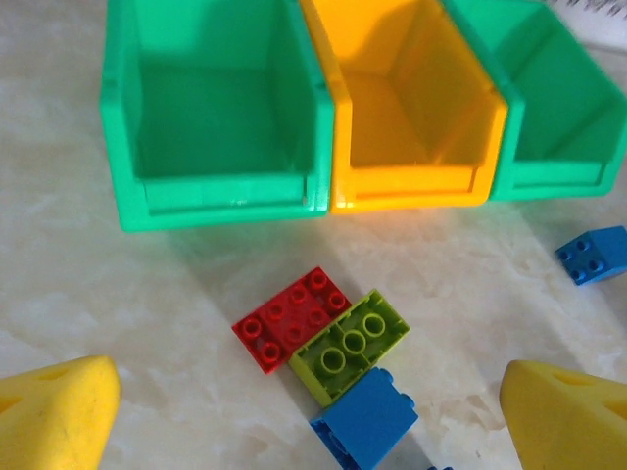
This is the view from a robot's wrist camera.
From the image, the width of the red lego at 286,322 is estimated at 0.03m.
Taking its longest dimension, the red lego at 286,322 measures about 0.06m.
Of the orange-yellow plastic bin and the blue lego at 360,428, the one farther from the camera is the orange-yellow plastic bin.
